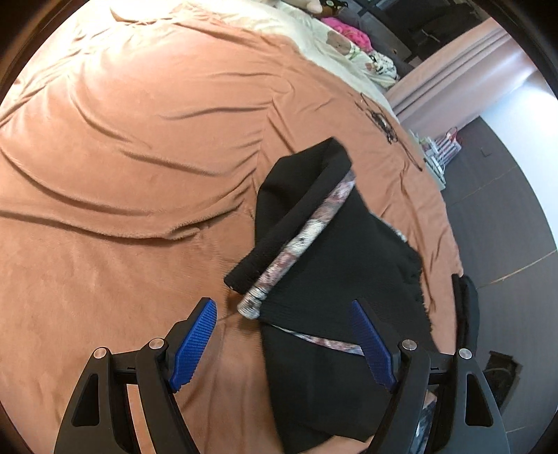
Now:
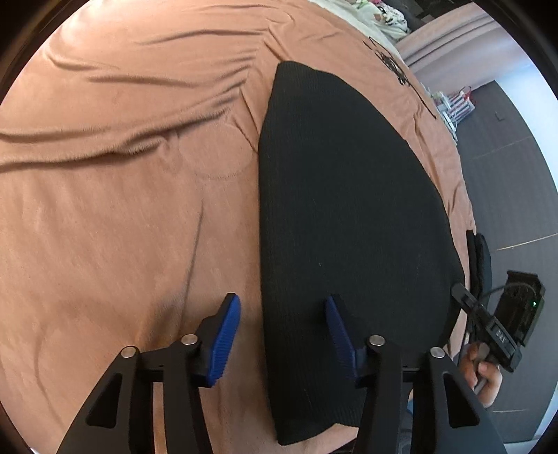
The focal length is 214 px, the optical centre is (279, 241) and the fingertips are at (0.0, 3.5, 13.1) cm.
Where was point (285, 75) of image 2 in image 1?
[286, 161]
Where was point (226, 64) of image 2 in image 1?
[239, 149]
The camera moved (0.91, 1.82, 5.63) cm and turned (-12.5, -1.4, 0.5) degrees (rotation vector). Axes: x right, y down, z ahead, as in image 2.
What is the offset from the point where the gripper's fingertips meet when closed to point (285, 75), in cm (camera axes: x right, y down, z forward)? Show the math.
In image 1: (286, 161)
Lens distortion: too large to triangulate
Depth by eye ≈ 16.9 cm
Right of the camera ≈ 0.6 cm
Down from the camera ≈ -16.8 cm
From the fingertips = (right, down, depth) − fingertips = (0.6, -16.8, 16.9) − (0.0, 3.5, 13.1) = (0.6, -20.3, 3.8) cm
Between the fingers? no
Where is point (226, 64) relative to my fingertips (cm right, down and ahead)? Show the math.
In image 1: (239, 149)
Lens distortion: too large to triangulate
Depth by eye ≈ 15.2 cm
Right of the camera ≈ -5.3 cm
Down from the camera ≈ -17.5 cm
From the fingertips = (right, down, depth) − fingertips = (-5.3, -17.5, 15.2) − (0.0, 3.5, 13.1) = (-5.3, -21.0, 2.1) cm
Between the fingers? no
